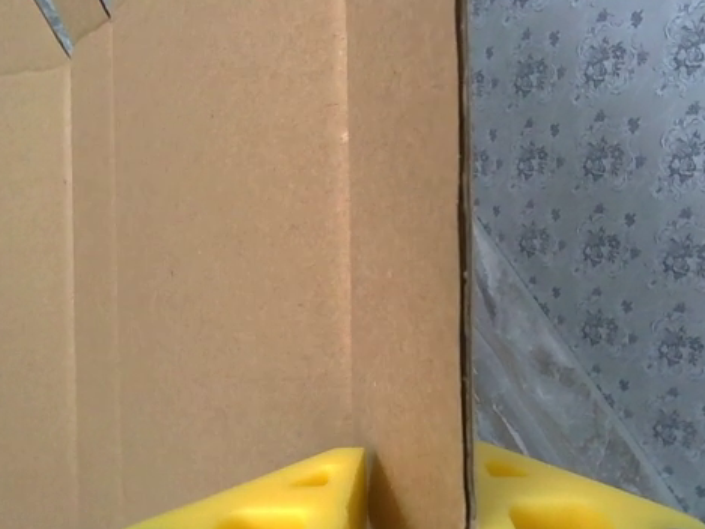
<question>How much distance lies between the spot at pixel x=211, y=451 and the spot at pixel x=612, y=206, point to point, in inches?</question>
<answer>around 18.5 inches</answer>
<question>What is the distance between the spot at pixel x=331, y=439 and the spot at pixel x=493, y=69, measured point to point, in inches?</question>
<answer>around 22.4 inches</answer>
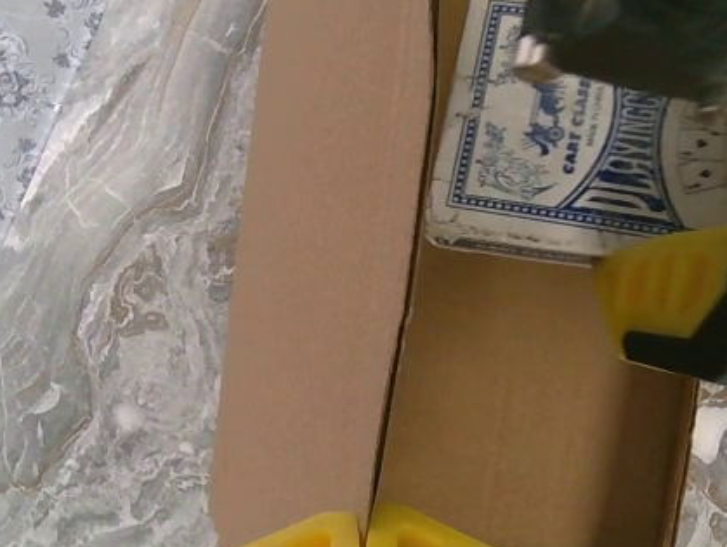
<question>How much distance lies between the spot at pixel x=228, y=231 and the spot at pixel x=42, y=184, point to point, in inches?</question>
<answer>around 6.4 inches</answer>
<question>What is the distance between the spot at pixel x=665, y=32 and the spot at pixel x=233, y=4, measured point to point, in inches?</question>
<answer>around 13.7 inches</answer>
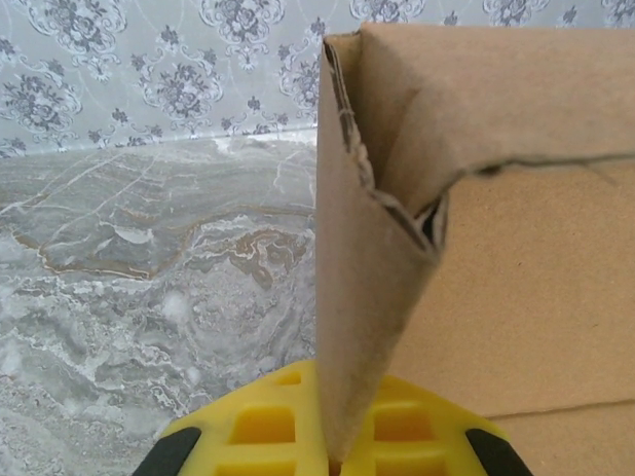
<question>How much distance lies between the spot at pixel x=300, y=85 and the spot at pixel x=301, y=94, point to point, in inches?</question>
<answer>around 0.3 inches</answer>
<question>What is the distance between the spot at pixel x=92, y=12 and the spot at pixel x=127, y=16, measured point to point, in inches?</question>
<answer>around 0.9 inches</answer>
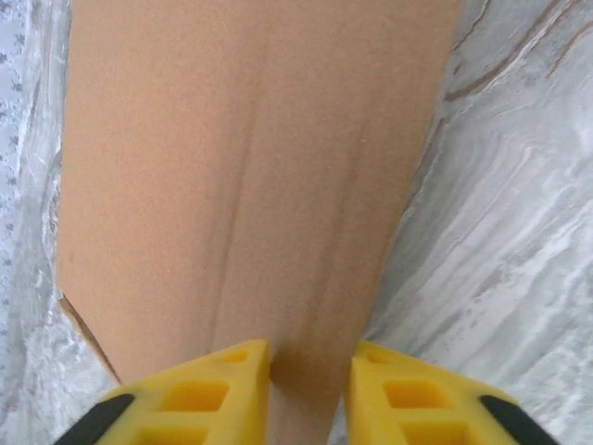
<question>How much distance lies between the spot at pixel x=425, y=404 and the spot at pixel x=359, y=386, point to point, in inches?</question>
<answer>around 0.6 inches</answer>
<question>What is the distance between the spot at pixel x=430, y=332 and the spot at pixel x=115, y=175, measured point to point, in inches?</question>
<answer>around 6.4 inches</answer>
